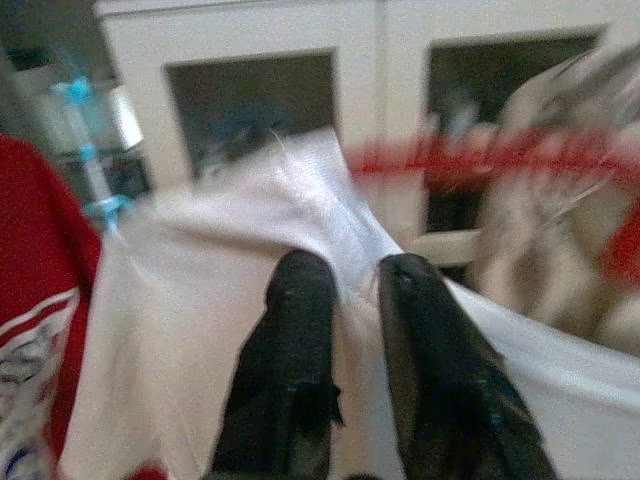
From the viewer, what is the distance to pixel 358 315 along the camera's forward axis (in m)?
0.095

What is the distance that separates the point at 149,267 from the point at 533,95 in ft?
1.147

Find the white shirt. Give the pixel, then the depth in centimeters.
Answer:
[200,300], 12.3 centimeters

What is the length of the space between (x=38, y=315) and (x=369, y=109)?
0.473 m

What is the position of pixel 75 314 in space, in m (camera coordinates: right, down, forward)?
(-0.242, 0.073, 0.397)

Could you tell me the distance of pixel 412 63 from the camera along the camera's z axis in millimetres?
563

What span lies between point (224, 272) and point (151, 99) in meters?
0.547

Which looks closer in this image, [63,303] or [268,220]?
[268,220]

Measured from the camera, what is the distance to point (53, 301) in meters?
0.372

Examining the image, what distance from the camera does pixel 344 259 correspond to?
0.319 feet

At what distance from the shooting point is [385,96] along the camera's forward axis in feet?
1.917

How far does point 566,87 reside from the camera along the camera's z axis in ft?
1.034

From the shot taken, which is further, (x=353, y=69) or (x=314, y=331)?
(x=353, y=69)

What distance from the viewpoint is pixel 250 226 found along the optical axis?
104 millimetres

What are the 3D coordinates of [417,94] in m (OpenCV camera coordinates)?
(0.137, -0.210, 0.585)

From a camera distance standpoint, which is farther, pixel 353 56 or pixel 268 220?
pixel 353 56

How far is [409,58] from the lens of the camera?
0.559m

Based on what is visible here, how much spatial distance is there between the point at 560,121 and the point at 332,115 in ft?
1.192
